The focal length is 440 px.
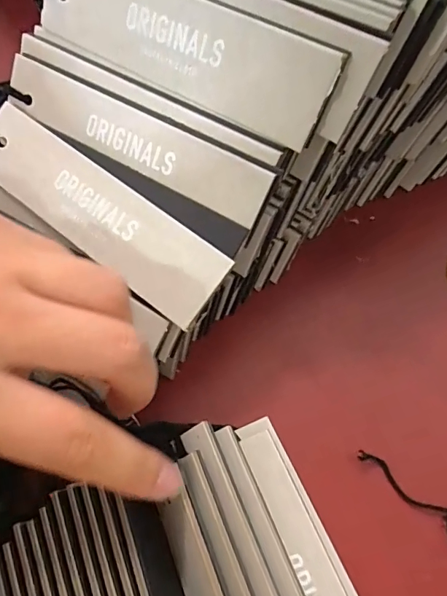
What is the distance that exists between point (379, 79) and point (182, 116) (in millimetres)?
71

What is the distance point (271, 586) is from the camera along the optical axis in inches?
6.28

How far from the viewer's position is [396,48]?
153 millimetres

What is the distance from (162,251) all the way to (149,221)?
13mm

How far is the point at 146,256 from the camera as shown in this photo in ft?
0.56

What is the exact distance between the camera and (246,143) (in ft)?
0.52

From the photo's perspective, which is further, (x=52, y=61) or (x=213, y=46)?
(x=52, y=61)

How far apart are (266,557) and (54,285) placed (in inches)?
4.79

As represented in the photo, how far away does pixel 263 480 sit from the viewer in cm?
17.4

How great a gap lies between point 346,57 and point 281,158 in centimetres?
3.6

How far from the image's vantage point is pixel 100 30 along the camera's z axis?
171 mm

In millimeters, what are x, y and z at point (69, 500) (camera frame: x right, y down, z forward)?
(-56, 73, 156)

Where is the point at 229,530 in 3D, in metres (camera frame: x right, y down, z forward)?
(0.001, 0.085, 0.164)

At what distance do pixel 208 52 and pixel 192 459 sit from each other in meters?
0.15

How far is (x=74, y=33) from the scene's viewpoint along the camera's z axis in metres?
0.18

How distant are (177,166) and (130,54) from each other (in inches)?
1.90

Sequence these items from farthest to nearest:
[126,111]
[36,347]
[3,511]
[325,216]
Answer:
[325,216]
[126,111]
[3,511]
[36,347]

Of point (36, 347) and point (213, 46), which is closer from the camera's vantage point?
point (36, 347)

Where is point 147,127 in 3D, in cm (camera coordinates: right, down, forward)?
(-3.0, -6.6, 16.9)

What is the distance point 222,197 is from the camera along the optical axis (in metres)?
0.17

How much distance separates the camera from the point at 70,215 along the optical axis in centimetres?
17.5

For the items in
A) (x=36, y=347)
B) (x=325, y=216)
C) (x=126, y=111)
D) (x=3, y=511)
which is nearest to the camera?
(x=36, y=347)

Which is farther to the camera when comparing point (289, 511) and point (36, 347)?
point (289, 511)
